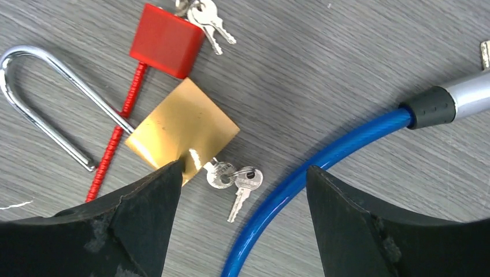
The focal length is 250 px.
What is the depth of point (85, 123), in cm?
16.2
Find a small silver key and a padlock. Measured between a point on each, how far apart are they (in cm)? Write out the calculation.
Small silver key: at (220, 177), depth ≈ 16.8 cm
Padlock: at (169, 37), depth ≈ 13.5 cm
Gap in the image plane ≈ 8.5 cm
Depth gap = 16.8 - 13.5 = 3.3 cm
Distance = √(gap in the image plane² + depth gap²) = √(8.5² + 3.3²) = 9.1 cm
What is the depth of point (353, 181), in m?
0.180
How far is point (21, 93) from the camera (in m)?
0.156
